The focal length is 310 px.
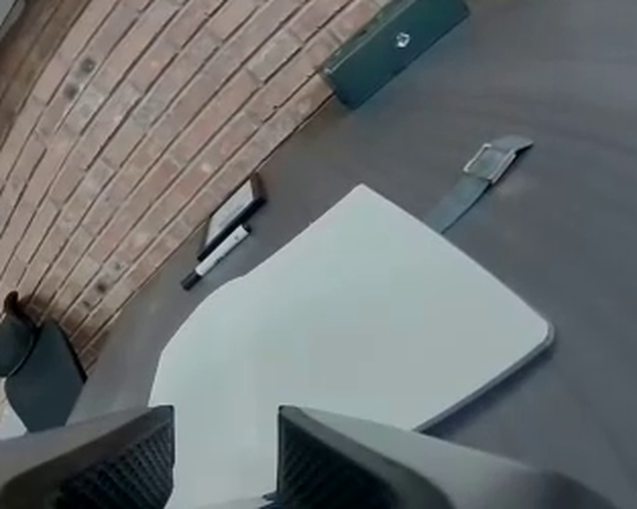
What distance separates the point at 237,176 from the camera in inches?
26.17

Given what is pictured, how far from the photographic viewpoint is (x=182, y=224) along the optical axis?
26.91 inches

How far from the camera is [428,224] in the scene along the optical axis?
0.21 metres

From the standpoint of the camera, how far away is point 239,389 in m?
0.20

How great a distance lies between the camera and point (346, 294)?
209 mm

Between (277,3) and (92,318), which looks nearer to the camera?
(277,3)

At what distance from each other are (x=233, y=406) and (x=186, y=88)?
24.45 inches

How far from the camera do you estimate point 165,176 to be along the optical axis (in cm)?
62.4

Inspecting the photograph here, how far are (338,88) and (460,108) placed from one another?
235 millimetres

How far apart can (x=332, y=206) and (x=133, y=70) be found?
554mm

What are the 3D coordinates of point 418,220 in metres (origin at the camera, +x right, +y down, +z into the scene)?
(0.068, -0.023, 0.215)

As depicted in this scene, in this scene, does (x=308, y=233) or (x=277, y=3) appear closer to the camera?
(x=308, y=233)

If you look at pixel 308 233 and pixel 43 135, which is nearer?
pixel 308 233

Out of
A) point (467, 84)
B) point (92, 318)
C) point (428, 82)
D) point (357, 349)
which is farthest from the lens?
point (92, 318)

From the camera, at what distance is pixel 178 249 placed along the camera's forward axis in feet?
2.31

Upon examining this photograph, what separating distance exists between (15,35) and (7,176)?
35.4 centimetres

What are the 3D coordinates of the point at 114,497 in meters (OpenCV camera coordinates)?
(-0.046, 0.062, 0.052)

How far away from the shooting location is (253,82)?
587 mm

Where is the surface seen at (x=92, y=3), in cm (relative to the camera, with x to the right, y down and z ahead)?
(-42.5, -54.4, 41.7)

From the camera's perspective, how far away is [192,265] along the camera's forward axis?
52.0cm

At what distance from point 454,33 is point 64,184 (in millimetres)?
838

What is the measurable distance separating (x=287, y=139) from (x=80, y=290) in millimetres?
703

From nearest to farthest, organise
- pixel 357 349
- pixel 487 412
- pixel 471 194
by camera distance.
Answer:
pixel 487 412, pixel 357 349, pixel 471 194
